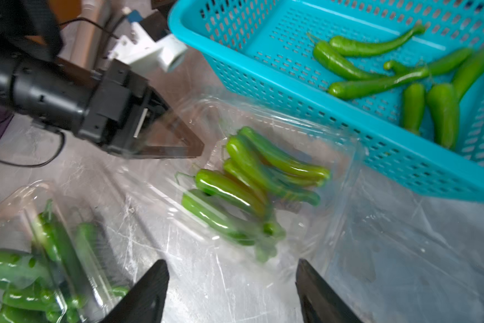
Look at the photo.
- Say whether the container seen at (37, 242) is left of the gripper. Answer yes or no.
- Yes
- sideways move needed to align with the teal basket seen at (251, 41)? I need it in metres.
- Right by 0.030 m
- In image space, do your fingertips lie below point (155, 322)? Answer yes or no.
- No
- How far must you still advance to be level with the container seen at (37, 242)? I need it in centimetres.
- About 8.2 cm
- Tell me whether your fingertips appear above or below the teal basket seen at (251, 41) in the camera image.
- Below
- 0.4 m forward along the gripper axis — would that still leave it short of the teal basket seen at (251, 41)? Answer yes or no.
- No
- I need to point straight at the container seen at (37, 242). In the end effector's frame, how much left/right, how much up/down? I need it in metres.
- Left by 0.213 m, down by 0.076 m
